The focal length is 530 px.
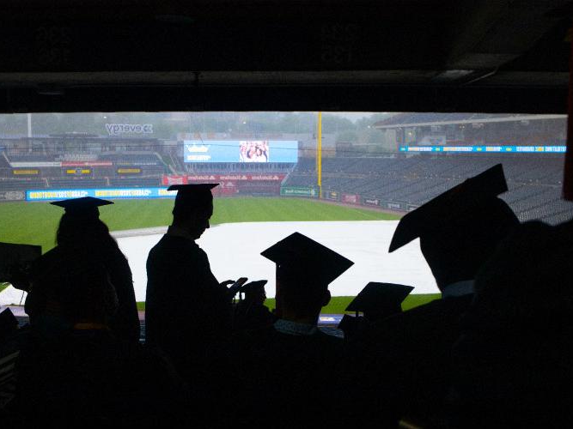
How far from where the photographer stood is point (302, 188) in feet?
142

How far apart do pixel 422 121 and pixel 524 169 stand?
7987mm

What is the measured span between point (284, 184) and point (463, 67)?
131 feet

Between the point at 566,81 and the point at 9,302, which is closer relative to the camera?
the point at 566,81

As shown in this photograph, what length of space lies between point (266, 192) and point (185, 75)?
39511 millimetres

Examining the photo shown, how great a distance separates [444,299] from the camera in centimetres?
120

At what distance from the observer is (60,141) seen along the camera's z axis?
3811cm

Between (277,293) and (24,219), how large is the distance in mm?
32087

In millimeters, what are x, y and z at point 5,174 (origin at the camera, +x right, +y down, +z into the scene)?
(-19803, -2815, 37452)

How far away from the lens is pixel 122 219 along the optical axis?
31.8m

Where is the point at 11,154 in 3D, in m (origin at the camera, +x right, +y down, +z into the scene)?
(-19.38, -4.27, 37.45)

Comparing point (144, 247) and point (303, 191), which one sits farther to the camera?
point (303, 191)

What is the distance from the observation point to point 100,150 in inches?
1528

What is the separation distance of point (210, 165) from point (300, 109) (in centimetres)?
3858

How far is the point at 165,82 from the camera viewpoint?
14.8 ft

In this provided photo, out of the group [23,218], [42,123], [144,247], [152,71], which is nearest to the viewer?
[152,71]

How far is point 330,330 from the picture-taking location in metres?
6.81

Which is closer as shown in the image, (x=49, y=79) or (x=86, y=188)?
(x=49, y=79)

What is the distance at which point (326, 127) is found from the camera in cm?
5435

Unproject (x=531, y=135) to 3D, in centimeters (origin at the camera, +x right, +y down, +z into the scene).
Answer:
(1434, -460, 3114)

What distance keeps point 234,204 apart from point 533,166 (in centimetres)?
2002

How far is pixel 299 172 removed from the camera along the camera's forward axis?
4450 centimetres

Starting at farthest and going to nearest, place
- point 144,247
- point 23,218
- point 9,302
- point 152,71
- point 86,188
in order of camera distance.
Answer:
point 86,188, point 23,218, point 144,247, point 9,302, point 152,71
